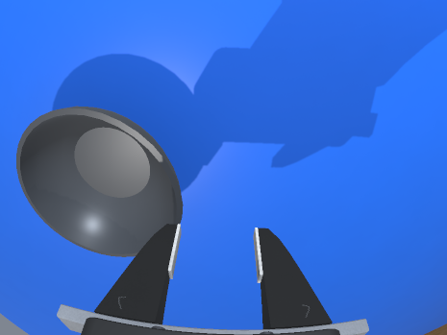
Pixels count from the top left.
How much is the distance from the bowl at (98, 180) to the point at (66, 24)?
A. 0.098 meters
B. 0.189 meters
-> A
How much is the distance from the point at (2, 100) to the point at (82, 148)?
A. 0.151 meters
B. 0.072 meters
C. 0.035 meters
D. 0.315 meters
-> B
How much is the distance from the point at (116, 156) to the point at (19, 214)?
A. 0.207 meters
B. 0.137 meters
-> B
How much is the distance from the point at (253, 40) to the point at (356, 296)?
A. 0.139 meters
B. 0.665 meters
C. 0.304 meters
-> C
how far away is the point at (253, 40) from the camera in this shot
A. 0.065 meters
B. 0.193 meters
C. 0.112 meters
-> C
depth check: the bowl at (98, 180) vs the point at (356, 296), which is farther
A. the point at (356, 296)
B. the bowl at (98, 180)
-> A
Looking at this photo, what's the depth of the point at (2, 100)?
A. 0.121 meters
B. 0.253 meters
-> A
